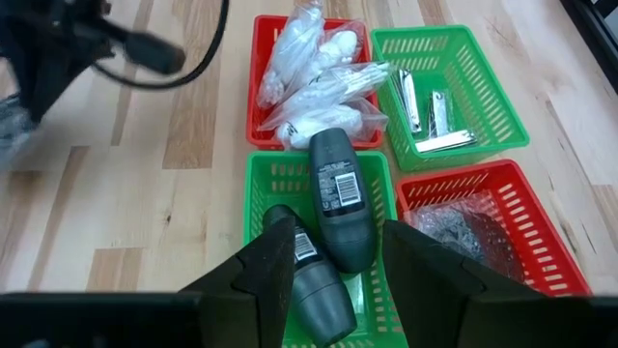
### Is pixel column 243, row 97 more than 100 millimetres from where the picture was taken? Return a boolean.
true

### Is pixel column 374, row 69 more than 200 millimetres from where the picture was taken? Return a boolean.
true

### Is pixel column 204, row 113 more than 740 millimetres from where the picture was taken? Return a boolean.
false

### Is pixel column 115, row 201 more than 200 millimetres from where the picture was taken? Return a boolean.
true

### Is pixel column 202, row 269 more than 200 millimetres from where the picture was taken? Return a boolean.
true

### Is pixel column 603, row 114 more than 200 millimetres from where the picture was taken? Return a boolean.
true

